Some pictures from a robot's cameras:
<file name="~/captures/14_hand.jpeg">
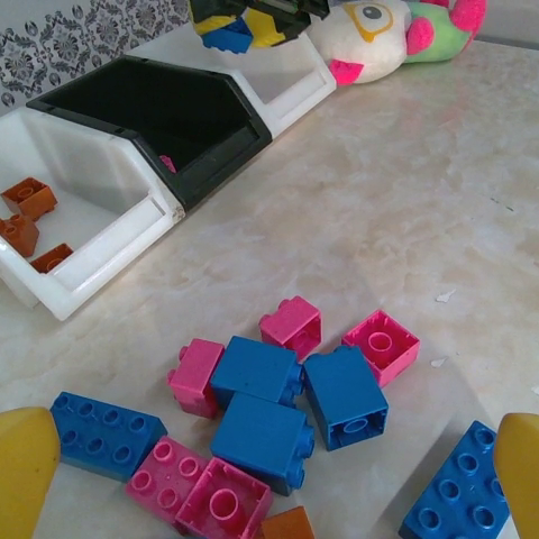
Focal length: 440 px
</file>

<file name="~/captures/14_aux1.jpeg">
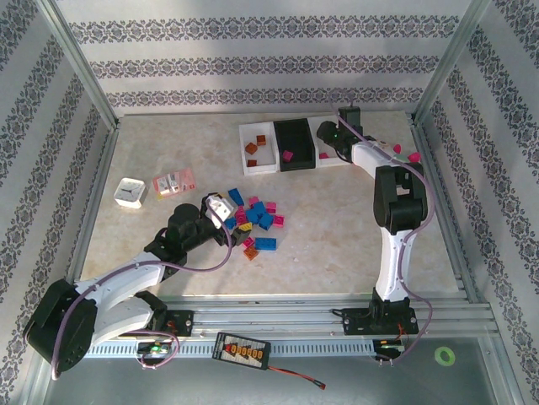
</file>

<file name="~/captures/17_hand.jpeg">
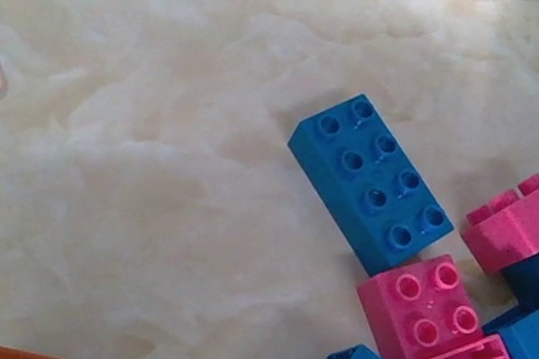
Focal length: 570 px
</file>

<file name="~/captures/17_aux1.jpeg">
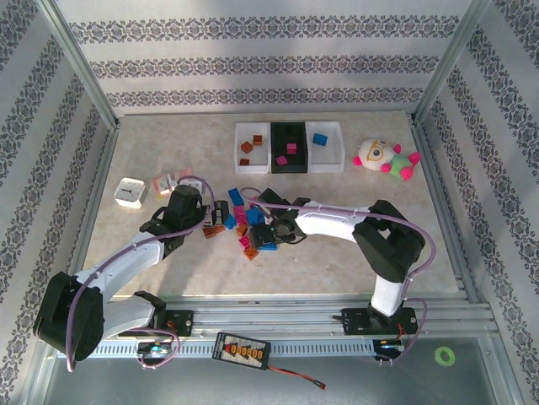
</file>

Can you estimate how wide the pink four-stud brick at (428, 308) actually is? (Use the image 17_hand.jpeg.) roughly 3.6 centimeters
